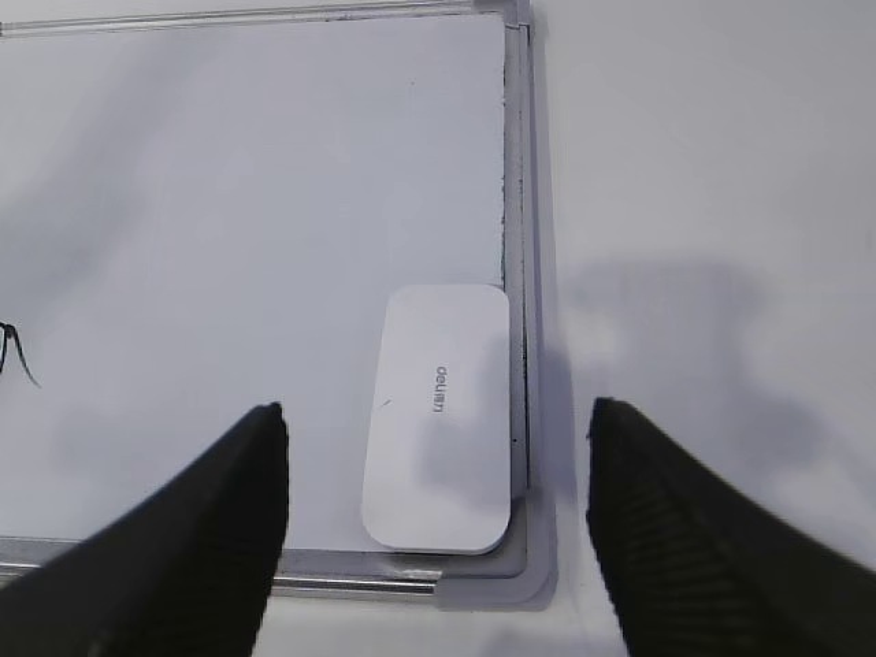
Compared with the fingertips, the white eraser located at 438,418 sits off to the side by 0.4 centimetres right.
Along where the gripper points, the separation between its tips and the white eraser located at 438,418 is 15.1 centimetres.
